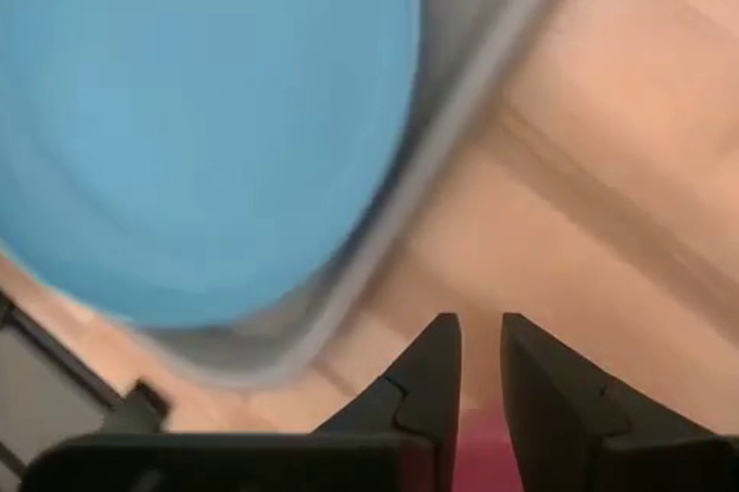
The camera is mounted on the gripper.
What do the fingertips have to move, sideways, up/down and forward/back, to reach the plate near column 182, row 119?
Left 12.9 centimeters, up 2.8 centimeters, forward 14.7 centimeters.
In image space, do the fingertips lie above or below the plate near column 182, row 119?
Below.
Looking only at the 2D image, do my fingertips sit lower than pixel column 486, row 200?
Yes.
